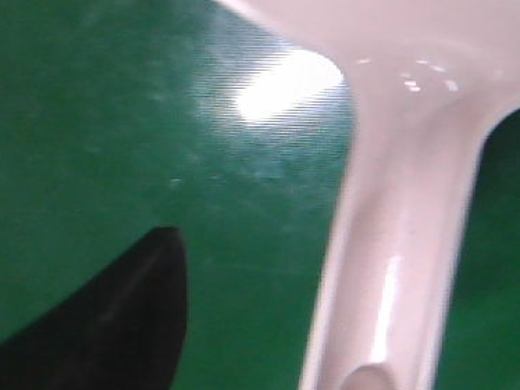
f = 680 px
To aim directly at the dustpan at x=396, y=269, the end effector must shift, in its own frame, down.
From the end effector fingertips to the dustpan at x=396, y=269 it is 4 centimetres.
